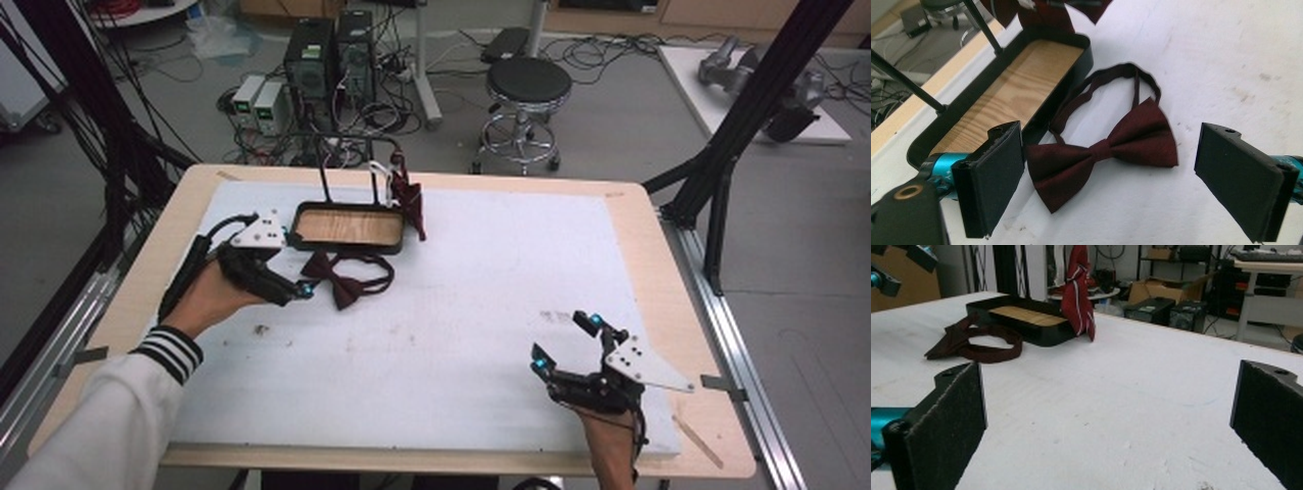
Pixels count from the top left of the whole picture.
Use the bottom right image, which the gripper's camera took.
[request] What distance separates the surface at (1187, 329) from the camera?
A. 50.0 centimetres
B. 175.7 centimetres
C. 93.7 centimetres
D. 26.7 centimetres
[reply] B
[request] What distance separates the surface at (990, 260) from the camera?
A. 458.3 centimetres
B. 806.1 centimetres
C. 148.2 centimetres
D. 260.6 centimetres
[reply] C
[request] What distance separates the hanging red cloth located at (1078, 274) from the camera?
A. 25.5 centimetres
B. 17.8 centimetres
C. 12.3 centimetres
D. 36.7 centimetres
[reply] D
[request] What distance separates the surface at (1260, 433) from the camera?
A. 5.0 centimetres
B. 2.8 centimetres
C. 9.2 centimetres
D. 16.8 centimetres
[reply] C
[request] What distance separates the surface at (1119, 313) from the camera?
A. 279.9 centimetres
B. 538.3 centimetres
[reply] A
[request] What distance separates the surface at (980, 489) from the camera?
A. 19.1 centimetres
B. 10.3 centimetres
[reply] A
